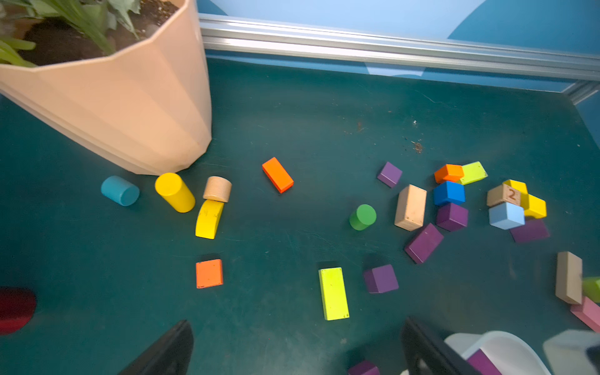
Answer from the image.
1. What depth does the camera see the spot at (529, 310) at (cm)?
31.9
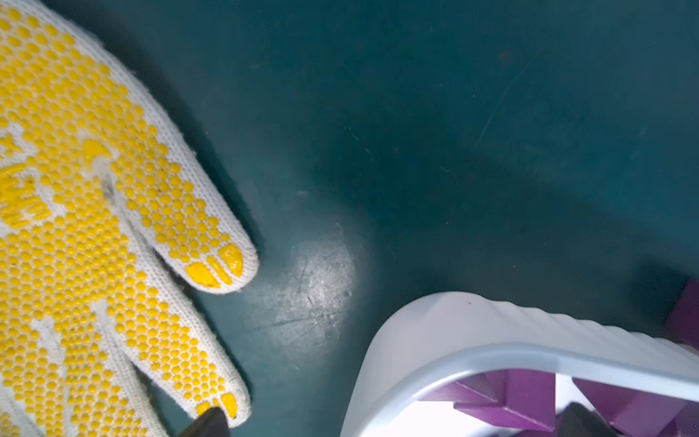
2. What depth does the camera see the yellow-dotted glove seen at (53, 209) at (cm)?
14.2
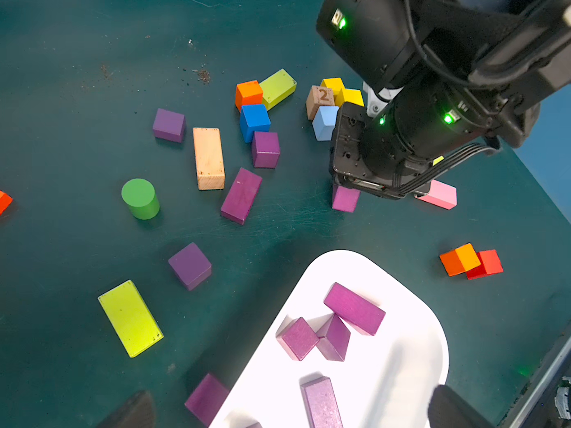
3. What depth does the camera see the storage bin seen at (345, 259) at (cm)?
27.2
